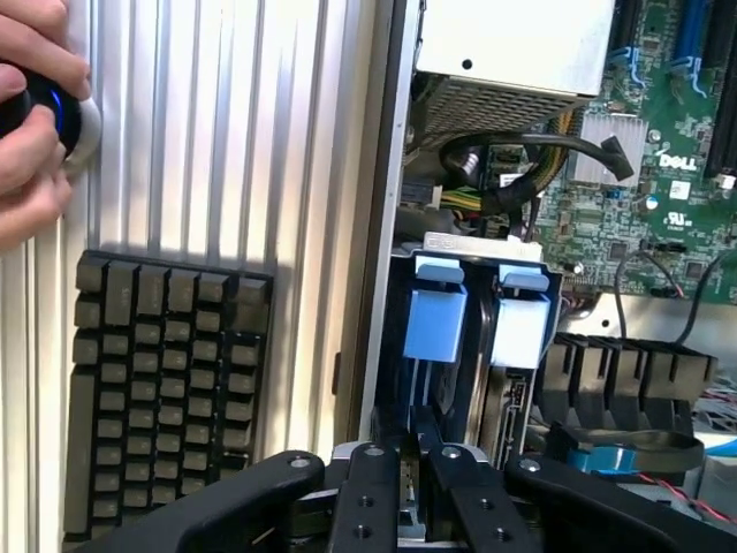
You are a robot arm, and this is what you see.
What is the distance between the disk @ (x=437, y=334) and the spot at pixel (x=47, y=422), measured point to point?
[1] 15.7 centimetres [2] 30.8 centimetres

2

what is distance of the spot at pixel (x=408, y=133) to the camera
[1] 16.8 centimetres [2] 9.9 centimetres

1

Determine the distance from the spot at pixel (x=408, y=133) to the spot at pixel (x=82, y=277).
[1] 11.4 centimetres [2] 3.0 centimetres [3] 22.4 centimetres [4] 5.8 centimetres

3

Looking from the camera, how much further away is the spot at pixel (x=82, y=277) than the spot at pixel (x=418, y=295)?
[1] 11.3 centimetres [2] 47.0 centimetres [3] 5.6 centimetres [4] 23.1 centimetres

1

